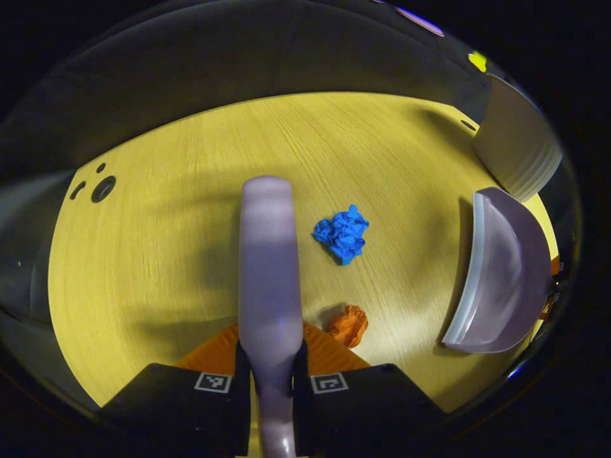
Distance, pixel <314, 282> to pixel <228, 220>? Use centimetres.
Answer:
10.2 centimeters
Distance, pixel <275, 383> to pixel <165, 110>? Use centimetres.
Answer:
43.8 centimeters
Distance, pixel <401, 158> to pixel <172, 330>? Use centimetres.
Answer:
34.7 centimeters
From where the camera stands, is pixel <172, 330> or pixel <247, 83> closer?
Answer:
Pixel <172, 330>
